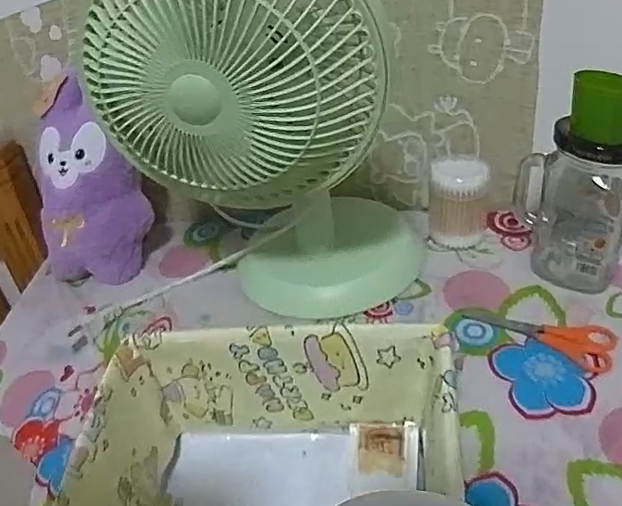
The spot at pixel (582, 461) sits 32.0 cm from the camera.
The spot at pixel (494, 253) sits 51.7 cm from the camera.
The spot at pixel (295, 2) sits 29.3 cm from the camera.
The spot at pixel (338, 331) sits 31.5 cm from the camera.
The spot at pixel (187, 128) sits 35.2 cm from the camera.
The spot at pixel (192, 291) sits 53.7 cm from the camera.
